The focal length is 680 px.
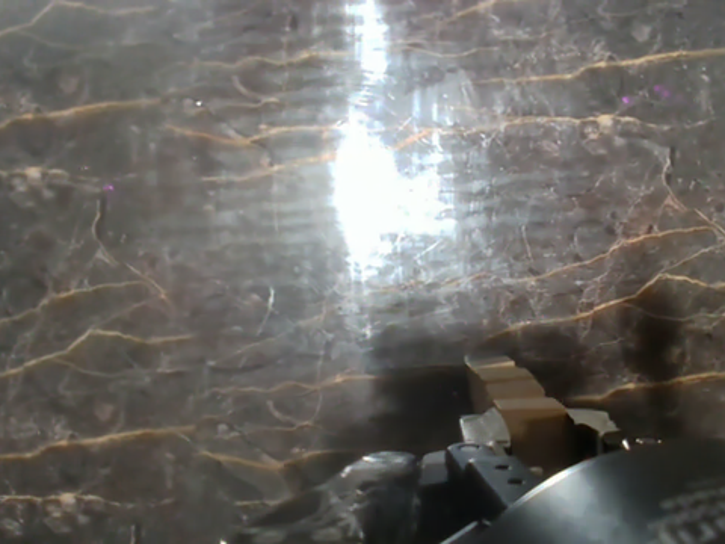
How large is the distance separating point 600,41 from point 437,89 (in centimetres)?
7.7

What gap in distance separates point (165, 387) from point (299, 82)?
0.491 ft

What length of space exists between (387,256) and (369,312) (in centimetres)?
2.7

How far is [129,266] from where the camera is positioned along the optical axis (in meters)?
0.315

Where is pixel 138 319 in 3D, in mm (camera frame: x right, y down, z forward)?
(-100, 21, 316)

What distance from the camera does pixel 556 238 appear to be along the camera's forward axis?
307 millimetres

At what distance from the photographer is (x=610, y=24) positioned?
0.999ft

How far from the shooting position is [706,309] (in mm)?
304

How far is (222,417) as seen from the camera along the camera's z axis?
0.314 meters

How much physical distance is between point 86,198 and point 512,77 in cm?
19.8

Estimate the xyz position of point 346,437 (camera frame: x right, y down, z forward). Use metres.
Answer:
(-0.007, 0.075, 0.312)

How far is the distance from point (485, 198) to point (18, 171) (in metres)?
0.208

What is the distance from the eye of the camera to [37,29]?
316 millimetres

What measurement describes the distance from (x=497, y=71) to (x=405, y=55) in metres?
0.042

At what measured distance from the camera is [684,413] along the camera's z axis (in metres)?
0.305

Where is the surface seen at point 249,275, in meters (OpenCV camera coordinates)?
(-0.051, 0.002, 0.313)

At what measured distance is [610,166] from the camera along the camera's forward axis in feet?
1.002

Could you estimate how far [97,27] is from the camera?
12.40 inches
